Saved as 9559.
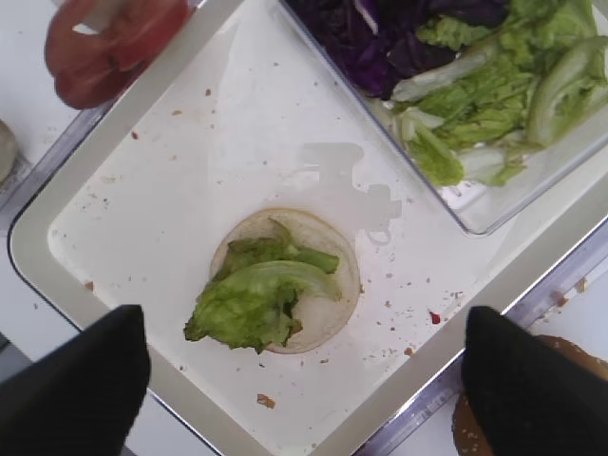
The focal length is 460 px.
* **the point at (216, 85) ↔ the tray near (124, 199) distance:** 95mm
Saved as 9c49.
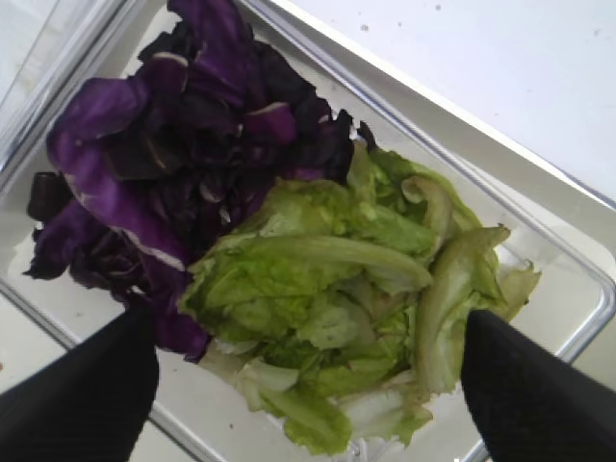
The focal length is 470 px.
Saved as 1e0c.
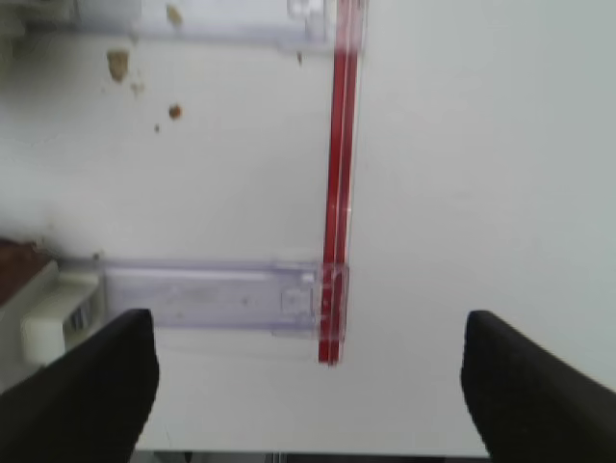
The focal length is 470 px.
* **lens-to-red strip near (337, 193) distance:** 217mm
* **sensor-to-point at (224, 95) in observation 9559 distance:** 292mm
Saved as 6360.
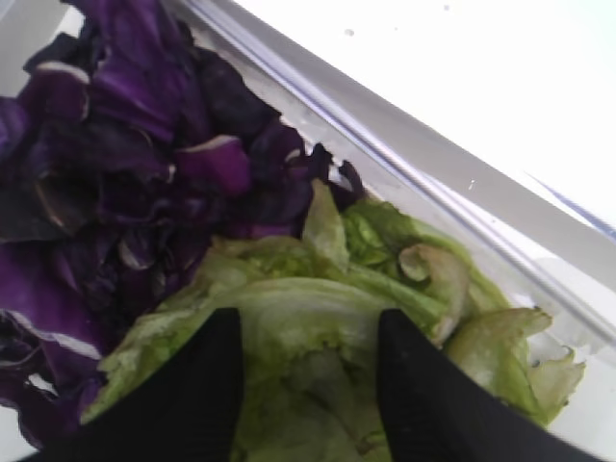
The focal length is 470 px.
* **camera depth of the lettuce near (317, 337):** 112mm
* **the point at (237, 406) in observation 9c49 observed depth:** 213mm
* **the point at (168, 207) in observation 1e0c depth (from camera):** 216mm
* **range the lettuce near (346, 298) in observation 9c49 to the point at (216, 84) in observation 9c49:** 92mm
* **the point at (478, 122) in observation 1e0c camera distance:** 209mm
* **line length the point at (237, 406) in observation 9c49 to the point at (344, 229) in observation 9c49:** 100mm
